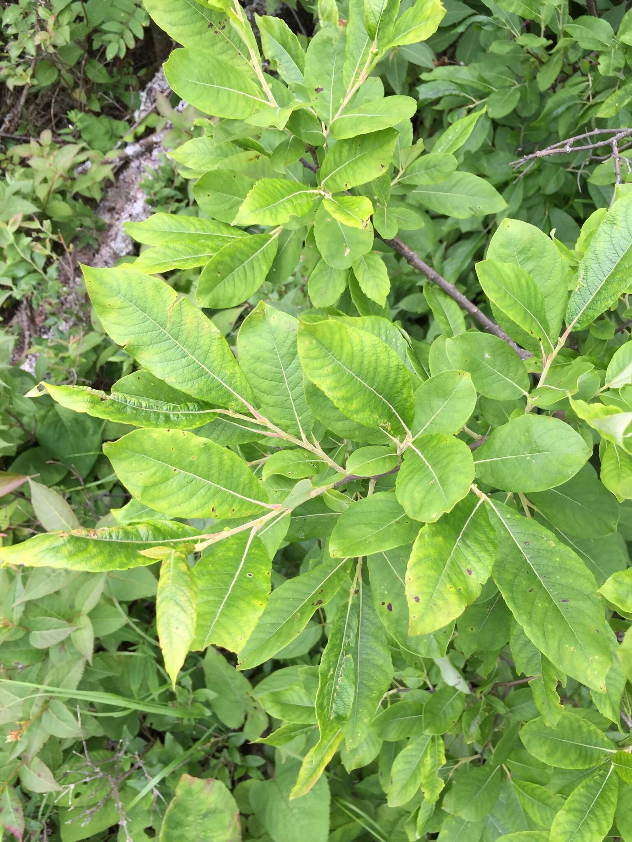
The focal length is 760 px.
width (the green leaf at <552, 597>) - 0.037 metres
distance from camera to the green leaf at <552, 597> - 0.317 metres
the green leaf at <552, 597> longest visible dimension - 0.092 metres
